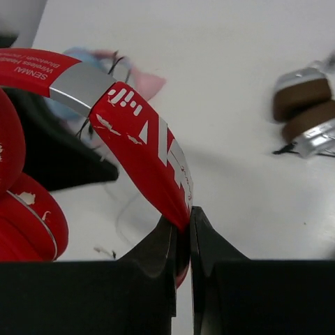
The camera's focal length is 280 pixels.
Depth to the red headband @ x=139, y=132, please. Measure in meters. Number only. 0.09
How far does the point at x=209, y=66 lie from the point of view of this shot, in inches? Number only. 18
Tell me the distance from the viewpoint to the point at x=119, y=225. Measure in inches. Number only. 19
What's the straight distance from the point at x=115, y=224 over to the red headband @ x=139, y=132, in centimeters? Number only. 43
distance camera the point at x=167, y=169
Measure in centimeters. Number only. 10
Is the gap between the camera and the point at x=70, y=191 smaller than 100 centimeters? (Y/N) Y
